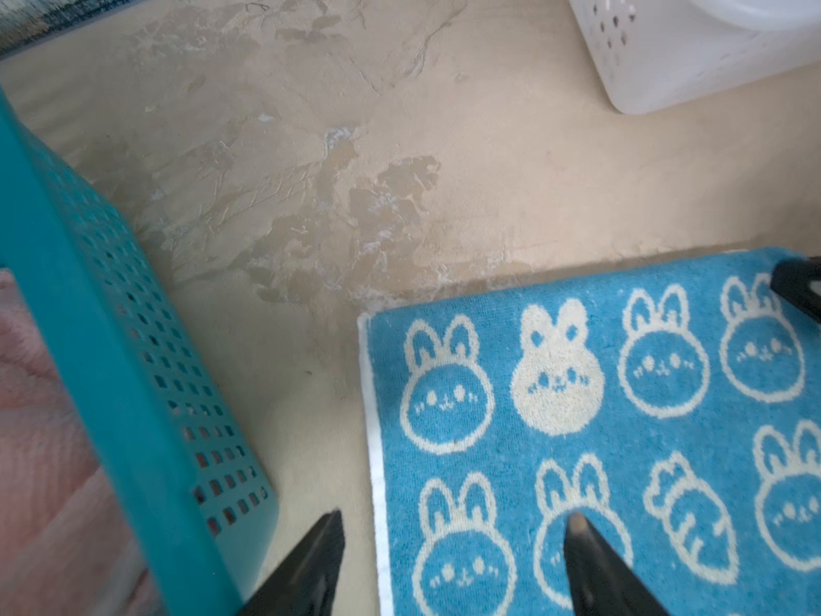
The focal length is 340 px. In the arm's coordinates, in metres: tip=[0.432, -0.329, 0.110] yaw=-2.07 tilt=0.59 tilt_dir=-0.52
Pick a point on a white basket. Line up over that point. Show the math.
White basket: at (670, 56)
Going straight down, the gripper lands at: (448, 422)
Gap right in the picture ≈ 0.101 m
Gap up in the picture ≈ 0.160 m
Picture right, in the arm's axes = (cos(yaw), sin(yaw)) = (cos(-2.07), sin(-2.07)) = (-0.479, -0.878)
Picture up, in the arm's axes = (-sin(yaw), cos(yaw)) = (0.878, -0.479)
Move = gap right × picture right + gap up × picture up = 0.101 × (-0.479, -0.878) + 0.160 × (0.878, -0.479) = (0.092, -0.165) m
Target = tip + move = (0.432, -0.329) + (0.092, -0.165) = (0.524, -0.494) m
Distance to move = √(0.092² + (-0.165)²) = 0.189 m
Lined up before the move (within 0.02 m)? 0.189 ≥ 0.02, so no
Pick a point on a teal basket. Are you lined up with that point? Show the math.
Teal basket: at (204, 540)
Going straight down, the gripper lands at: (448, 422)
Gap right in the picture ≈ -0.058 m
Gap up in the picture ≈ -0.006 m
Picture right, in the arm's axes = (cos(yaw), sin(yaw)) = (cos(-2.07), sin(-2.07)) = (-0.479, -0.878)
Picture up, in the arm's axes = (-sin(yaw), cos(yaw)) = (0.878, -0.479)
Move = gap right × picture right + gap up × picture up = -0.058 × (-0.479, -0.878) + (-0.006) × (0.878, -0.479) = (0.023, 0.054) m
Target = tip + move = (0.432, -0.329) + (0.023, 0.054) = (0.455, -0.275) m
Distance to move = √(0.023² + 0.054²) = 0.059 m
Lined up (within 0.02 m)? 0.059 ≥ 0.02, so no
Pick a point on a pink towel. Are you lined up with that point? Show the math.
Pink towel: at (61, 559)
Going straight down, the gripper lands at: (448, 422)
Gap right in the picture ≈ -0.093 m
Gap up in the picture ≈ -0.010 m
Picture right, in the arm's axes = (cos(yaw), sin(yaw)) = (cos(-2.07), sin(-2.07)) = (-0.479, -0.878)
Picture up, in the arm's axes = (-sin(yaw), cos(yaw)) = (0.878, -0.479)
Move = gap right × picture right + gap up × picture up = -0.093 × (-0.479, -0.878) + (-0.010) × (0.878, -0.479) = (0.036, 0.086) m
Target = tip + move = (0.432, -0.329) + (0.036, 0.086) = (0.468, -0.243) m
Distance to move = √(0.036² + 0.086²) = 0.093 m
Lined up (within 0.02 m)? 0.093 ≥ 0.02, so no
